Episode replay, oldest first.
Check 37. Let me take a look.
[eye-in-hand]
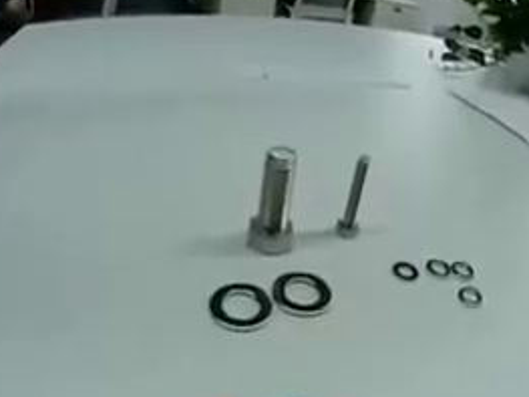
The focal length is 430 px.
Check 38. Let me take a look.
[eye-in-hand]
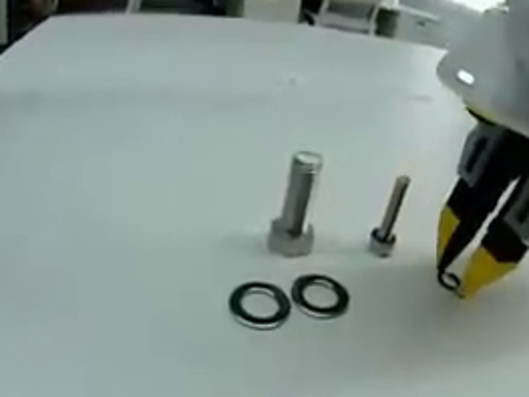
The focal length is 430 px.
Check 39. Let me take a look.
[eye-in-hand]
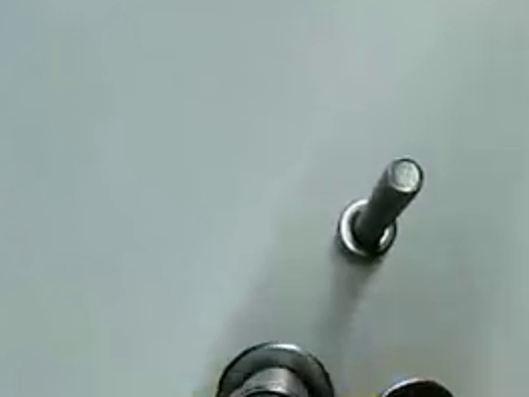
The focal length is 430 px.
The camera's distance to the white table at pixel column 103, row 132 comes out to 17 centimetres.
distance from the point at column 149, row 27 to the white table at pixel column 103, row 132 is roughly 6 centimetres
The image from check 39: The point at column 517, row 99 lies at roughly 17 centimetres from the camera.
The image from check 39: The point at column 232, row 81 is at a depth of 18 centimetres.
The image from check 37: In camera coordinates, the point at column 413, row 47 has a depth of 104 centimetres.
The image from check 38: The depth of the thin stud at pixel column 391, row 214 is 29 centimetres.
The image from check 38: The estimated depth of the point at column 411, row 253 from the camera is 30 centimetres.
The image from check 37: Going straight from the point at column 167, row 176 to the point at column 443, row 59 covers 71 centimetres.
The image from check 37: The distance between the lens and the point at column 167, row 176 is 35 centimetres.
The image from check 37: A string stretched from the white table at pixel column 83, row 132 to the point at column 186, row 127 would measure 11 centimetres.
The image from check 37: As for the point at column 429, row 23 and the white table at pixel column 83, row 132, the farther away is the point at column 429, row 23.
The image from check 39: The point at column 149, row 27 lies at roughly 19 centimetres from the camera.
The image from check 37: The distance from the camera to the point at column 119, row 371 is 19 centimetres.
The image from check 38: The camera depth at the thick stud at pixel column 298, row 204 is 27 centimetres.
